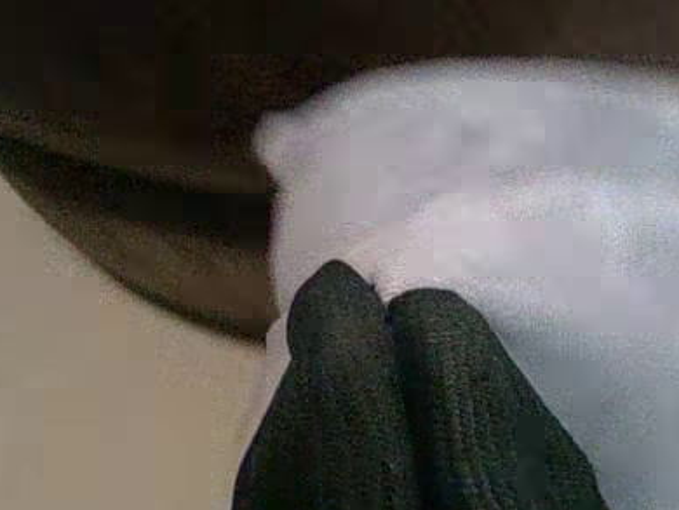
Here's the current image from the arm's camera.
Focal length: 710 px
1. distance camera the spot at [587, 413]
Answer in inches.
3.7 in
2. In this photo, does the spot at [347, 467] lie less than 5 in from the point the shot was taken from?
yes
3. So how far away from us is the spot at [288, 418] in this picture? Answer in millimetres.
67 mm
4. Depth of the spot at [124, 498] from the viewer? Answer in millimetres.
410 mm
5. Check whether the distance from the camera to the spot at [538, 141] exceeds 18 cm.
no
